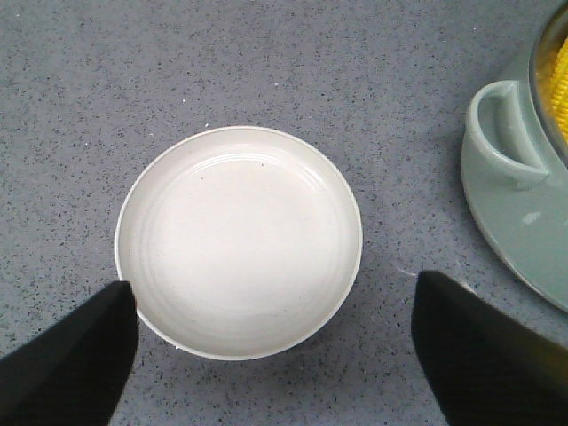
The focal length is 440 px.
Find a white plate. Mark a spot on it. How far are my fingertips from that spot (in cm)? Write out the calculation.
Where the fingertips would meet: pixel (272, 306), depth ≈ 12.0 cm
White plate: pixel (240, 234), depth ≈ 36.8 cm
Forward = object depth − fingertip depth = 36.8 − 12.0 = 24.8 cm
Right of the fingertips ≈ -2.7 cm
Down from the fingertips ≈ 0.2 cm
Total distance = √(forward² + right² + down²) = √(24.8² + (-2.7)² + 0.2²) = 24.9 cm
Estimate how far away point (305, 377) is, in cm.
32.9
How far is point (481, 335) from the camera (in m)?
0.087
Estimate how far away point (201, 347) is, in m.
0.316
